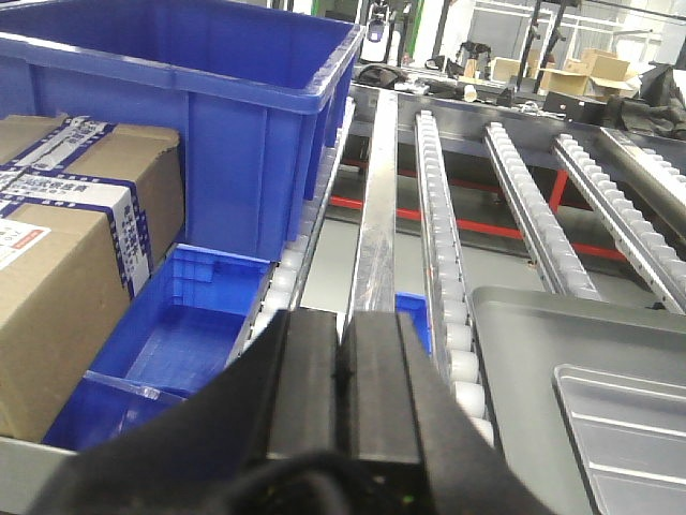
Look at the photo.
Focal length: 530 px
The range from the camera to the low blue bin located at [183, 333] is 109.3 cm.
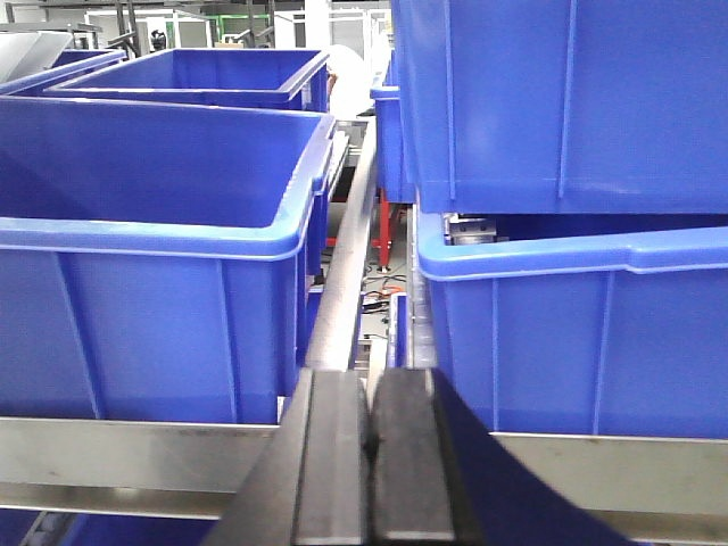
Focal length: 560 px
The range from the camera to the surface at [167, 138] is 64.5 cm.
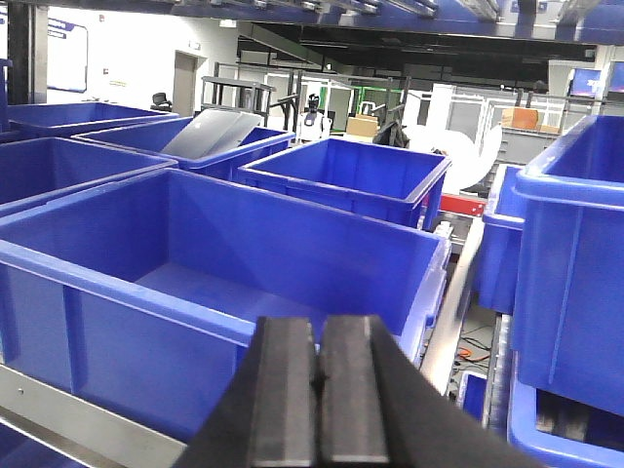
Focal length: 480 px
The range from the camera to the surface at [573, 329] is 36.7 cm.
